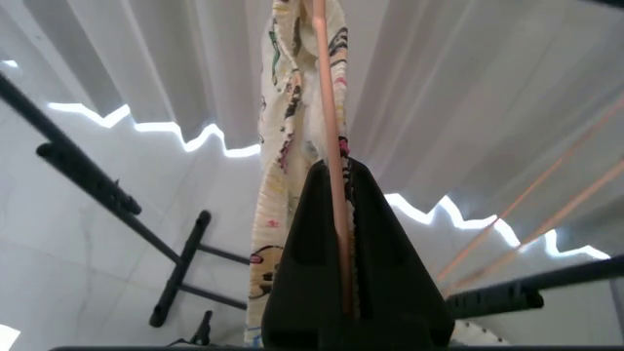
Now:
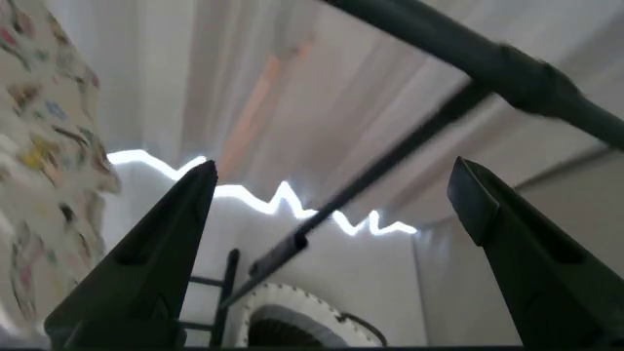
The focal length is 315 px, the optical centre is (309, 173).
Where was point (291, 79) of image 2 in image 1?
[477, 89]
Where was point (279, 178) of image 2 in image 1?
[441, 194]
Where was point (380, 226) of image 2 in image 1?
[562, 248]
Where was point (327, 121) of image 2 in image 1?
[513, 131]
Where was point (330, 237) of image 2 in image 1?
[494, 255]
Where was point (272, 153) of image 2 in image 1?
[438, 165]
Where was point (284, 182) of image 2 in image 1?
[445, 196]
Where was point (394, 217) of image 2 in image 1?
[582, 240]
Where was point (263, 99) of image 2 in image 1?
[439, 111]
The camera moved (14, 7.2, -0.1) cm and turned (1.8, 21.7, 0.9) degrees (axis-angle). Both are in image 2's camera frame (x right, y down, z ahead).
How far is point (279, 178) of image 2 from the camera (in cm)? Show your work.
In image 1: (441, 194)
Lens distortion: small
Without the rotation = (441, 194) rotated by (-1.8, -21.7, -0.9) degrees = (315, 201)
Disparity in x = 315 - 279 = 36 px
Pixels from centre = 315 - 309 = 6 px
Depth = (focal length · move right - pixels from centre · move ahead) / disparity = (315 · 14 - 6 · (-0.1)) / 36 = (4410 - (-0.6)) / 36 = 4410.6 / 36 = 122.5 cm
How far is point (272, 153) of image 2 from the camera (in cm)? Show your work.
In image 1: (438, 165)
Lens distortion: small
Without the rotation = (438, 165) rotated by (-1.8, -21.7, -0.9) degrees = (312, 174)
Disparity in x = 312 - 272 = 40 px
Pixels from centre = 312 - 309 = 3 px
Depth = (focal length · move right - pixels from centre · move ahead) / disparity = (315 · 14 - 3 · (-0.1)) / 40 = (4410 - (-0.3)) / 40 = 4410.3 / 40 = 110.3 cm
